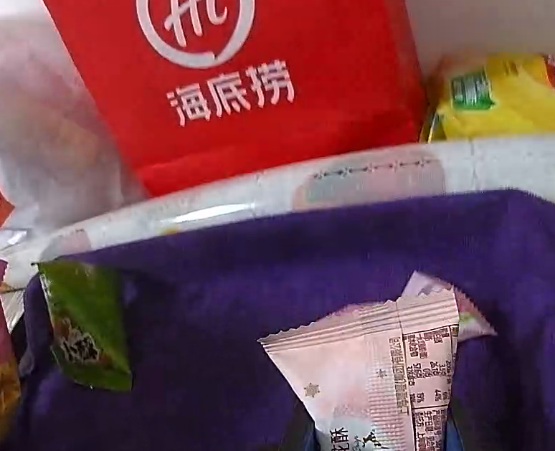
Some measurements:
The camera sees point (x=363, y=393) at a depth of 3.9 in.
The range from the camera to point (x=355, y=64) is 9.3 in.
Of point (x=488, y=312) and point (x=438, y=269), the more distant from the viewpoint is point (x=438, y=269).
From the lens, point (x=135, y=177) is about 15.4 in away.
Of point (x=102, y=259) and point (x=92, y=438), the one farther from the camera is point (x=102, y=259).
